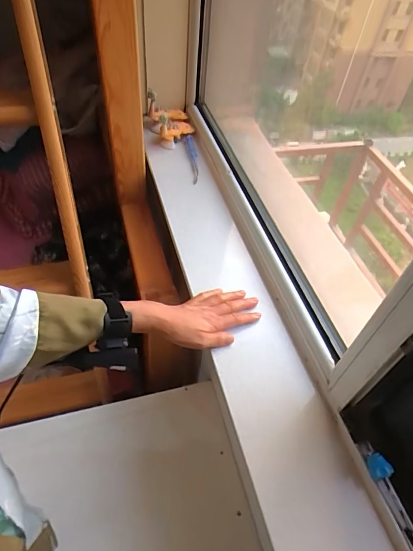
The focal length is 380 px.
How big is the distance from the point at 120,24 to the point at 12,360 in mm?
547

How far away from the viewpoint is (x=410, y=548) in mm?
419

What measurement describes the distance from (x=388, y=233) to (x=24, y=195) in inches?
52.76

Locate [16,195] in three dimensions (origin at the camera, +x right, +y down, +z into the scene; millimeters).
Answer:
(-628, -263, 1263)

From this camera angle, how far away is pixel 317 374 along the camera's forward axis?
0.538m

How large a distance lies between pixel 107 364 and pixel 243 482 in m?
0.333

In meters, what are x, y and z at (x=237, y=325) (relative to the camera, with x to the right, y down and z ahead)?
(0.048, 0.076, 0.589)

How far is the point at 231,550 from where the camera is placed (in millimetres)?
586

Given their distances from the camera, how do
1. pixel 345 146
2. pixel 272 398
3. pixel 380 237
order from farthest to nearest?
1. pixel 380 237
2. pixel 345 146
3. pixel 272 398

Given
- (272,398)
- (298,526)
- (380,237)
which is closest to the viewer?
(298,526)

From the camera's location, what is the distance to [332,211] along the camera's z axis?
169.3cm

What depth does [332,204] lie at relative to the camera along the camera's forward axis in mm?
1673

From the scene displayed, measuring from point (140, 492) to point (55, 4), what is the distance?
122.2 cm

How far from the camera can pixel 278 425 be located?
0.506m

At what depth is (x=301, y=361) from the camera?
564 mm

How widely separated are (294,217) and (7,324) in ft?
1.877

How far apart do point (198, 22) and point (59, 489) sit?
100.3 cm

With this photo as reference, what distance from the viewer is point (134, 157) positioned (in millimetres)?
798

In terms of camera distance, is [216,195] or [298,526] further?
[216,195]

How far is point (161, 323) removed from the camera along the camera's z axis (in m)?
0.511

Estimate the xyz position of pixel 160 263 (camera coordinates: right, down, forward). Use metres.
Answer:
(-0.097, -0.024, 0.808)

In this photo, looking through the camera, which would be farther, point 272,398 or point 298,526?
point 272,398
